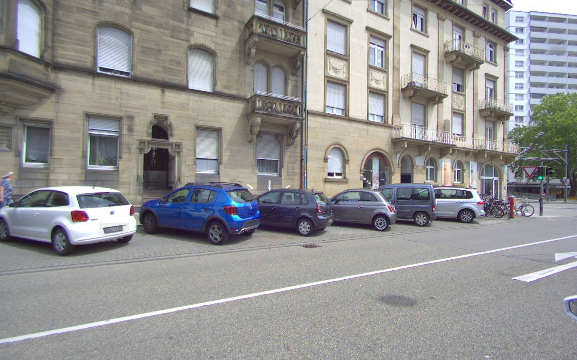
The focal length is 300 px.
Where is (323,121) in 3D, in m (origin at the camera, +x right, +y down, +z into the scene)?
(1.95, -3.48, 17.51)

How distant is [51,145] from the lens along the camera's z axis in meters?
11.0

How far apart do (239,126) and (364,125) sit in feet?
27.9

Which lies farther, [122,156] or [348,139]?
[348,139]

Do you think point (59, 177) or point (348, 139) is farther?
point (348, 139)

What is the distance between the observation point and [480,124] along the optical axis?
26555mm

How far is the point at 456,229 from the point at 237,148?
10.2 m

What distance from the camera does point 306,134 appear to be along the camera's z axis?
1690 cm

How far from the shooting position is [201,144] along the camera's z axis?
14.0m

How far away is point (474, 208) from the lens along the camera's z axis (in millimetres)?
14064

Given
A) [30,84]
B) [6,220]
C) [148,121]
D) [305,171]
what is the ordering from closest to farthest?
[6,220]
[30,84]
[148,121]
[305,171]

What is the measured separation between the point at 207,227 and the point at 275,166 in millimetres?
8820

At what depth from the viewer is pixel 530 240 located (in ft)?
29.3

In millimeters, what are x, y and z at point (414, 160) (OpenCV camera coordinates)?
(9029, -1483, 21605)

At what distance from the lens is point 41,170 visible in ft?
35.7

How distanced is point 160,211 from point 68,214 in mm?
2596

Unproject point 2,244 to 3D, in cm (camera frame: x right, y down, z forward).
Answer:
(-696, 145, 716)

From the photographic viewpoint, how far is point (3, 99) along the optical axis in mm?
10119

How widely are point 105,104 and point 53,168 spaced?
302 cm

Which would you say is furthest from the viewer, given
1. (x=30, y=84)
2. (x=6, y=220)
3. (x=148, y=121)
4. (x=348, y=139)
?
(x=348, y=139)

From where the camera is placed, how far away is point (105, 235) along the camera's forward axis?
22.6 feet

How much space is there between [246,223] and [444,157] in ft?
67.4

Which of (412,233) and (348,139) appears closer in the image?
(412,233)
